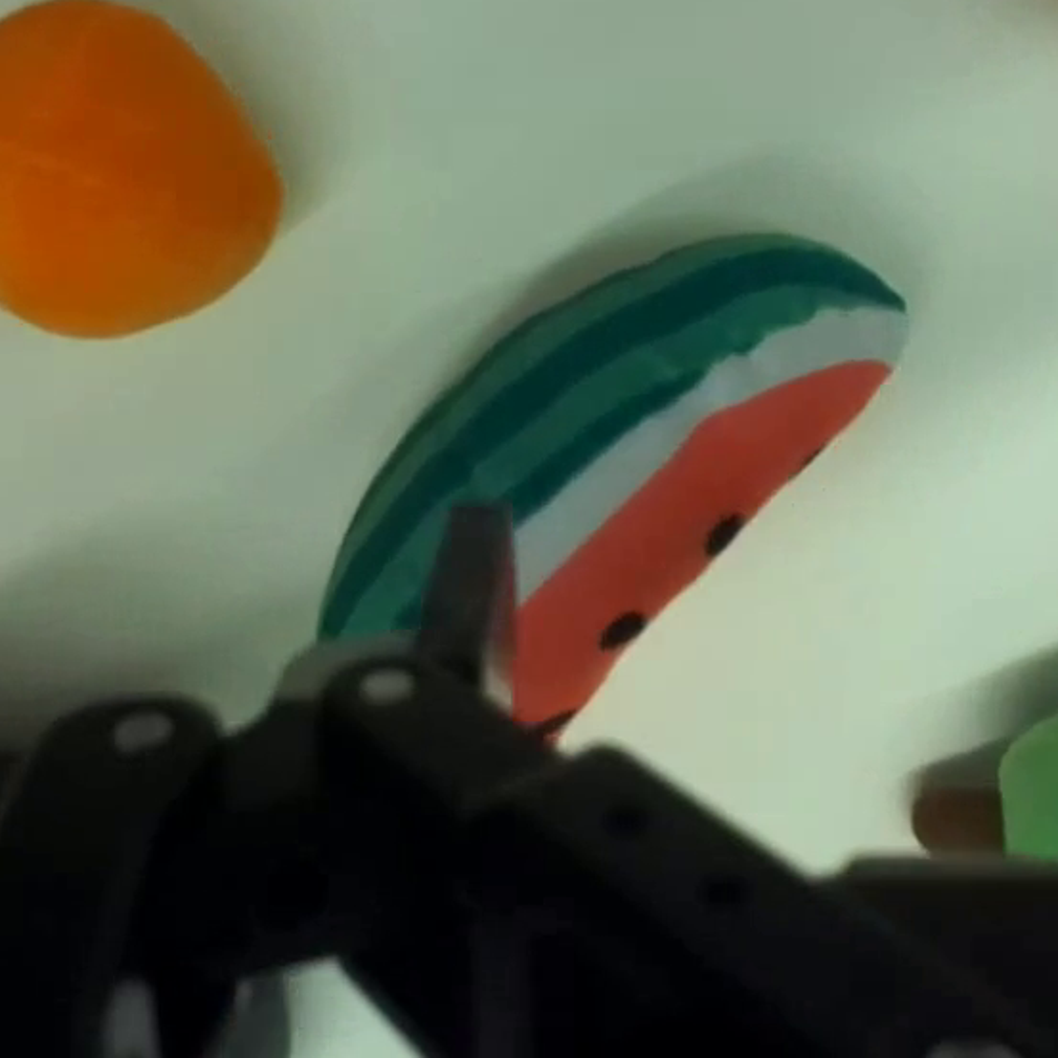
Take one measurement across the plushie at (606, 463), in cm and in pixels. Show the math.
Real span: about 4.9 cm
Edge pixels: (486, 350), (709, 560)
Apparent span = sqrt((709 - 486)^2 + (560 - 350)^2) = 306 px
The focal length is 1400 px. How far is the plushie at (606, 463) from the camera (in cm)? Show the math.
Distance from the camera = focal length * real span / apparent span = 1400 * 4.9 / 306 = 22.4 cm
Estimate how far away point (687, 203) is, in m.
0.25
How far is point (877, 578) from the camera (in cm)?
26.0
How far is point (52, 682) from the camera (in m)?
0.28
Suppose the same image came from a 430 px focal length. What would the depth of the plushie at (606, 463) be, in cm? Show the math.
Distance from the camera = focal length * real span / apparent span = 430 * 4.9 / 306 = 6.9 cm
